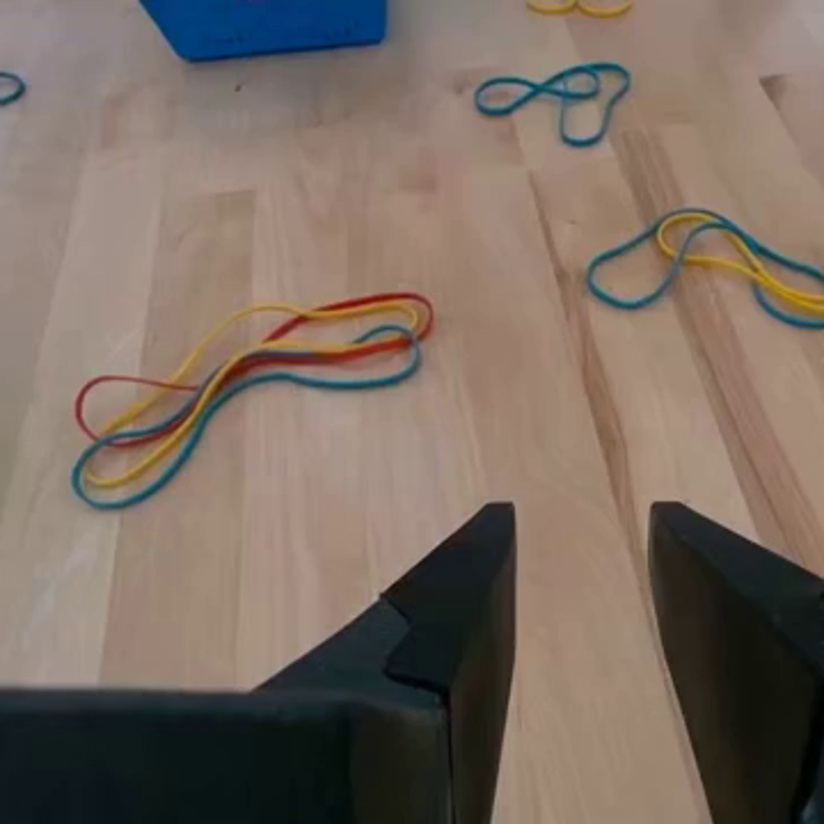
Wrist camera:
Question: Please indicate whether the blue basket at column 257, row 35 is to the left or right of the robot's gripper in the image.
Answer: left

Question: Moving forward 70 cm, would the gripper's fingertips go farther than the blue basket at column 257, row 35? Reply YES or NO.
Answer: YES

